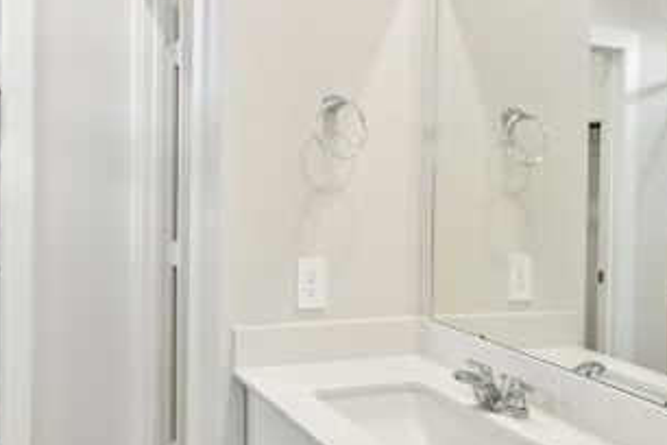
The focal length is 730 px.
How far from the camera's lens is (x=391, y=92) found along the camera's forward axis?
6.27 feet

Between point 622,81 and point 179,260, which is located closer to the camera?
point 622,81

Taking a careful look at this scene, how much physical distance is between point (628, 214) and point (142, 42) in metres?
1.74

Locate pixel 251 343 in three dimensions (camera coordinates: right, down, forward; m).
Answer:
(-0.20, 0.29, 1.77)

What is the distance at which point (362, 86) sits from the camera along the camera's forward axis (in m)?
1.87

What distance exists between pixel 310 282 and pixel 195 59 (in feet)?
2.15

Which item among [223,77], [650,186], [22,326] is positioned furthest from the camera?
[22,326]

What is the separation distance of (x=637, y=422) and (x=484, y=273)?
20.7 inches

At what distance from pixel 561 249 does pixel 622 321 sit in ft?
0.71

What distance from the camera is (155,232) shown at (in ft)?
8.33

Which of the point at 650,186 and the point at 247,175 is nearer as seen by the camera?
the point at 650,186

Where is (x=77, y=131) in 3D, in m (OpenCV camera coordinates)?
(-0.91, -0.32, 2.51)

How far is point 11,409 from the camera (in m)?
2.44

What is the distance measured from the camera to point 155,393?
2.59 meters

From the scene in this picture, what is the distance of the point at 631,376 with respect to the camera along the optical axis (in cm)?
140

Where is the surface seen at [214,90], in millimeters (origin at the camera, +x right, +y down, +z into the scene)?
(-290, -321, 1735)

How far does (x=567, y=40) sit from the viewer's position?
5.12 ft

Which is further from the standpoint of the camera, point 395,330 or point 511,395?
point 395,330

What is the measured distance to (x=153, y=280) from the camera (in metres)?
2.55

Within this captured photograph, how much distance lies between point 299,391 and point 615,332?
2.15 feet

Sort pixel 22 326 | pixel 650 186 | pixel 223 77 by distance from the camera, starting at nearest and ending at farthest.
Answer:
pixel 650 186
pixel 223 77
pixel 22 326

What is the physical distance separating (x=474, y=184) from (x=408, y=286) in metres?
0.33

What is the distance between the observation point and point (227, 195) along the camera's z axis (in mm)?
1725
